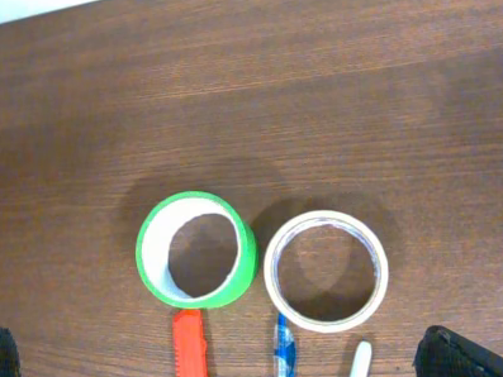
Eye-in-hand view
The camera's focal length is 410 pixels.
Someone wants to drag the green tape roll at (188, 205) to the white tape roll at (314, 219). Do they drag it right or left in the picture? Format: JSON
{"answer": "right"}
Will the fingertips stop short of the green tape roll at (188, 205) if the gripper is pushed forward 0.5 meters? Format: JSON
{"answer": false}
